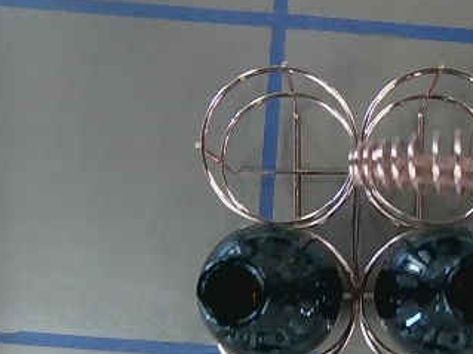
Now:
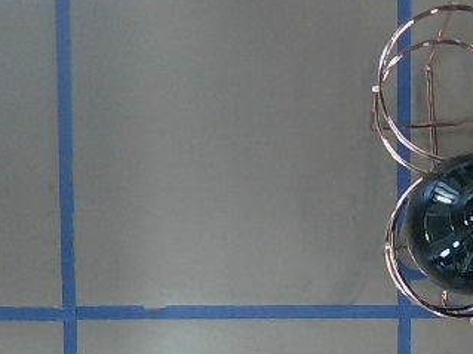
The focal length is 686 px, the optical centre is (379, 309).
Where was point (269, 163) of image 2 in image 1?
[129, 196]
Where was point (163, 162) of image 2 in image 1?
[24, 186]
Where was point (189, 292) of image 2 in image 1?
[41, 319]
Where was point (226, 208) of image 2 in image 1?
[84, 237]
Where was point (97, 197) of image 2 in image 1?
out of view
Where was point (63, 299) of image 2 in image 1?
out of view
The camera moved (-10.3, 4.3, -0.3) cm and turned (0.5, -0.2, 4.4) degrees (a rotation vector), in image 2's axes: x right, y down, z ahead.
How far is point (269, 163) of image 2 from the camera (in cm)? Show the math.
Match in image 1: (129, 196)
Lens distortion: small
Without the rotation = (129, 196) rotated by (-0.5, 0.2, -4.4) degrees = (124, 222)
Disparity in x = 124 - 269 = -145 px
Pixels from centre = 124 - 379 = -255 px
Depth = (focal length * move right - pixels from centre * move ahead) / disparity = (686 * (-10.3) - (-255) * (-0.3)) / (-145) = (-7065.8 - 76.5) / (-145) = -7142.3 / (-145) = 49.3 cm
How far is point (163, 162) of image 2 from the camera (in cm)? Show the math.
Match in image 1: (24, 186)
Lens distortion: small
Without the rotation = (24, 186) rotated by (-0.5, 0.2, -4.4) degrees = (19, 220)
Disparity in x = 19 - 163 = -144 px
Pixels from centre = 19 - 379 = -360 px
Depth = (focal length * move right - pixels from centre * move ahead) / disparity = (686 * (-10.3) - (-360) * (-0.3)) / (-144) = (-7065.8 - 108) / (-144) = -7173.8 / (-144) = 49.8 cm
